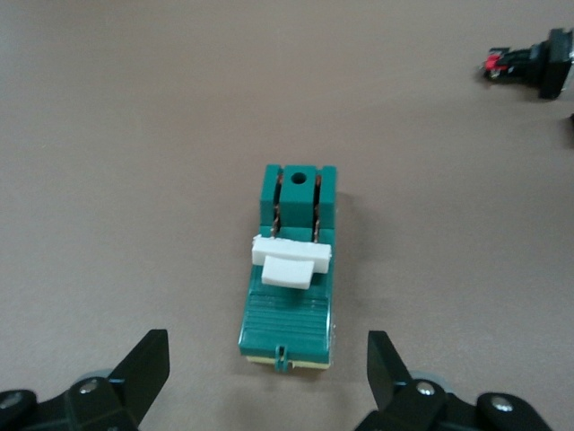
1. how long is the white lever at pixel (291, 260) actually, not in the image
Report lengths in cm. Roughly is fine. Tell me briefly.
Looks like 4cm.
2. Give me the range from the camera to the white lever at pixel (291, 260). Report lengths in cm. Roughly is fine. Tell me briefly.
Somewhere near 17cm.
